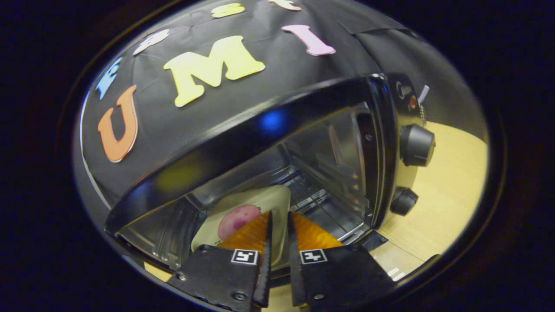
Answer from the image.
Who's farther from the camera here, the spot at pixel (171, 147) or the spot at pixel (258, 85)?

The spot at pixel (258, 85).

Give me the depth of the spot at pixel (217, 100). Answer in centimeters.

Approx. 39.4 centimeters.

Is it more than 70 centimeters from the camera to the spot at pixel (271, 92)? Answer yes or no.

No.

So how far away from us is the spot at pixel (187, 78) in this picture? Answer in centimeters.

Approx. 33.1 centimeters.

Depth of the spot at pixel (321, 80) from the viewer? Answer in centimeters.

Approx. 46.8 centimeters.

